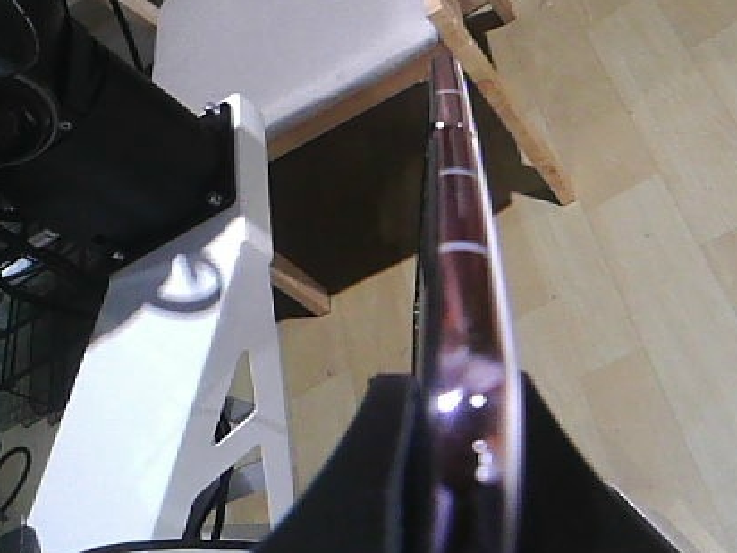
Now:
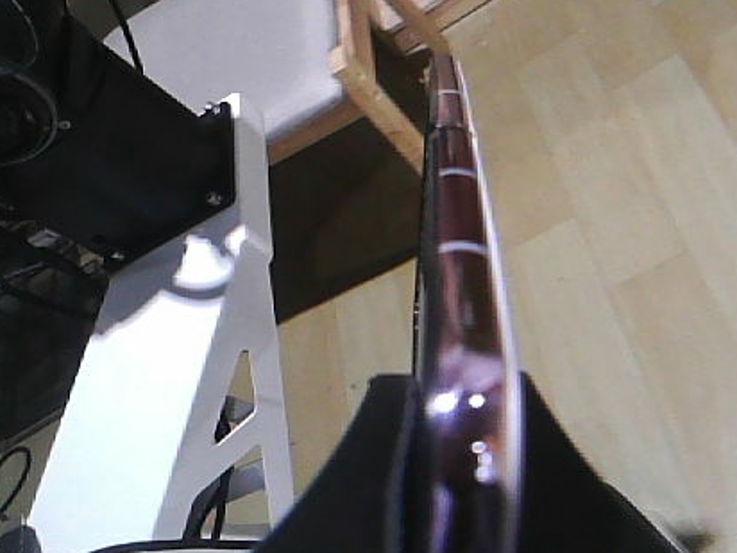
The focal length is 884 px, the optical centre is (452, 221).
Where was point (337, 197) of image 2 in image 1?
[399, 162]
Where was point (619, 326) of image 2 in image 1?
[716, 281]
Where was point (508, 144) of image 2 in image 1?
[583, 103]
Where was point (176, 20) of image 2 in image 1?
out of view
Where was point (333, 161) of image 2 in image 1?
[393, 127]
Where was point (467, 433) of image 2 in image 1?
on the gripper
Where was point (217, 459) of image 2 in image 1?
moved
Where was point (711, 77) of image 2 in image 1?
out of view
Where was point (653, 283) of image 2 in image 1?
out of view
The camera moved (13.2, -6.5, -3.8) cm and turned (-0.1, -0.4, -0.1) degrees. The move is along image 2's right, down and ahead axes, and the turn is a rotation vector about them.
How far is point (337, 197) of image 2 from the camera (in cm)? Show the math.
Same point in image 1: (399, 162)
Lens distortion: small
With the camera's turn undone = (399, 162) rotated by (0.1, 0.4, 0.1) degrees = (405, 160)
Shift in x = 405 - 337 = 68 px
Pixels from centre = 405 - 452 = -47 px
Depth = (focal length * move right - pixels from centre * move ahead) / shift = (884 * 13.2 - (-47) * (-3.8)) / 68 = (11668.8 - 178.6) / 68 = 11490.2 / 68 = 169.0 cm
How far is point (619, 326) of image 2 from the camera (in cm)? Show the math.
Same point in image 1: (716, 281)
Lens distortion: small
With the camera's turn undone = (716, 281) rotated by (0.1, 0.4, 0.1) degrees = (723, 280)
Shift in x = 723 - 619 = 104 px
Pixels from centre = 723 - 452 = 271 px
Depth = (focal length * move right - pixels from centre * move ahead) / shift = (884 * 13.2 - 271 * (-3.8)) / 104 = (11668.8 - (-1029.8)) / 104 = 12698.6 / 104 = 122.1 cm
